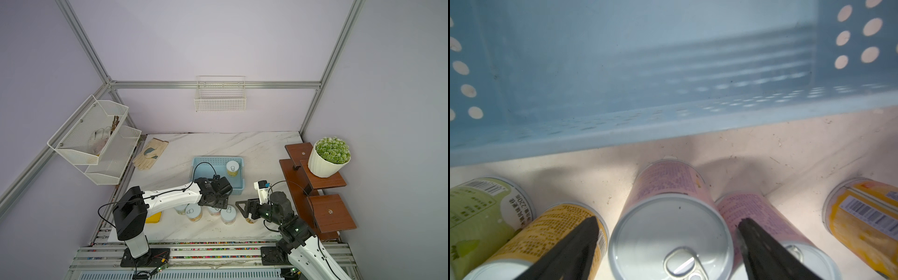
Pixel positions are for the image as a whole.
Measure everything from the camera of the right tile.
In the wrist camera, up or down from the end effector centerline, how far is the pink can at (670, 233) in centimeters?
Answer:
0.1 cm down
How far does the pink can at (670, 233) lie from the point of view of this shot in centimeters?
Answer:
9.3 cm
